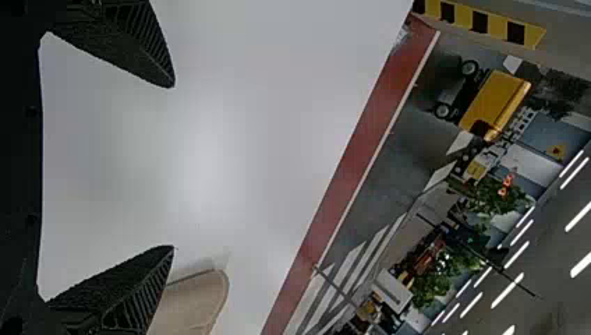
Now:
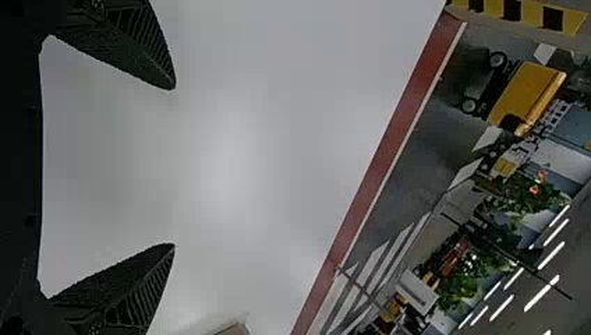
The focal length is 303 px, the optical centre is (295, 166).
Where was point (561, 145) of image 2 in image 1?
[527, 150]
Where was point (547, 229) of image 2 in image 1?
[513, 230]
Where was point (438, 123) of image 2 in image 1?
[413, 127]
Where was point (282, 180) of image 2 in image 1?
[244, 187]
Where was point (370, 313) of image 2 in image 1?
[346, 312]
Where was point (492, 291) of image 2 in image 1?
[463, 289]
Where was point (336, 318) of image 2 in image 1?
[312, 319]
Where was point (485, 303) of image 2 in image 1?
[457, 301]
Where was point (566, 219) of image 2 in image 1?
[531, 220]
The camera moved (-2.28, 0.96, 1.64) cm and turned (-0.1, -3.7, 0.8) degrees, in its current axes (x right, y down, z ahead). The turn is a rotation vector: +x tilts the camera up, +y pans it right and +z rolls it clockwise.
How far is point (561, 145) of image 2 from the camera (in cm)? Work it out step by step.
In image 1: (527, 150)
Lens distortion: small
Corrected for the turn = (527, 150) rotated by (0.1, 3.7, -0.8) degrees = (559, 145)
Shift in x = 559 - 561 = -2 px, too small to triangulate
Depth ≈ 786.4 cm
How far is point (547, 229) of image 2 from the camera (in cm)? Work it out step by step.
In image 1: (513, 230)
Lens distortion: small
Corrected for the turn = (513, 230) rotated by (0.1, 3.7, -0.8) degrees = (545, 229)
Shift in x = 545 - 547 = -2 px, too small to triangulate
Depth ≈ 734.5 cm
